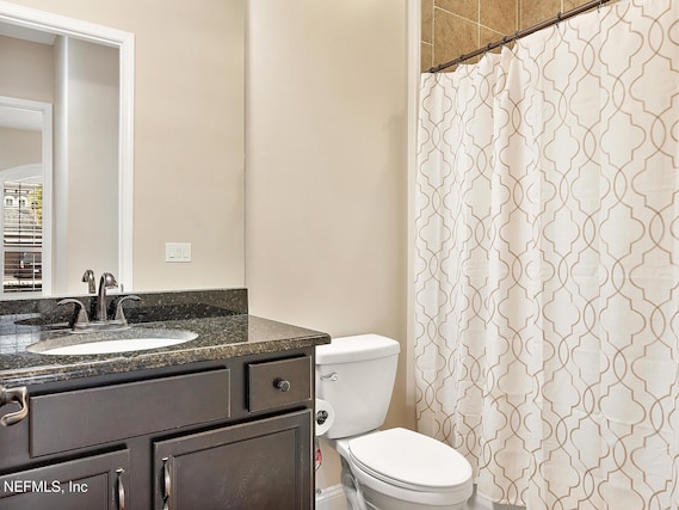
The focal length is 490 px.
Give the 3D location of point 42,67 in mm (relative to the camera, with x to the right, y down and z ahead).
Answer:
(-904, -570, 1482)

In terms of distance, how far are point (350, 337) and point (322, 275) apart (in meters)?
0.29

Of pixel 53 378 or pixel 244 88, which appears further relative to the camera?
pixel 244 88

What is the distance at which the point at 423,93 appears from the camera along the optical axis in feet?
7.14

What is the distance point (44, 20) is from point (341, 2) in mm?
1134

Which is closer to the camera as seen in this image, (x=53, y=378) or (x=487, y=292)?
(x=53, y=378)

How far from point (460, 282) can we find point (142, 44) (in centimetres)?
147

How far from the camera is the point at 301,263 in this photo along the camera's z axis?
6.50 feet

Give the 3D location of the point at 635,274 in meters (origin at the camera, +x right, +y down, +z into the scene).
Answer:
(0.89, 0.06, 1.48)

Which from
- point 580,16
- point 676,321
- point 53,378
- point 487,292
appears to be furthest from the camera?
point 487,292

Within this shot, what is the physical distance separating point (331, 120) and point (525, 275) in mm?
998

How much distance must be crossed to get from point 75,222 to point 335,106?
110 centimetres

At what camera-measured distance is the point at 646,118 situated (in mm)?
1445

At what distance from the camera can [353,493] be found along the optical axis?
5.98 ft

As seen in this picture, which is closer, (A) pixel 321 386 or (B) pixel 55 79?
(B) pixel 55 79

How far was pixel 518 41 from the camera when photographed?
1800 mm

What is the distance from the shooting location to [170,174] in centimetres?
170

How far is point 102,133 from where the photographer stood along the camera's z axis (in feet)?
5.25

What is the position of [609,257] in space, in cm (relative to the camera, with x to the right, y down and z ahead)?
(84, 1, 153)

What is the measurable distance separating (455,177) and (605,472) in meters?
1.20

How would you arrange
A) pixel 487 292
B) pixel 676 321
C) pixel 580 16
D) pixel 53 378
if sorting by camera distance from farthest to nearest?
pixel 487 292
pixel 580 16
pixel 676 321
pixel 53 378

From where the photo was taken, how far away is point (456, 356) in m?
2.06

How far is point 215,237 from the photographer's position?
1.78m
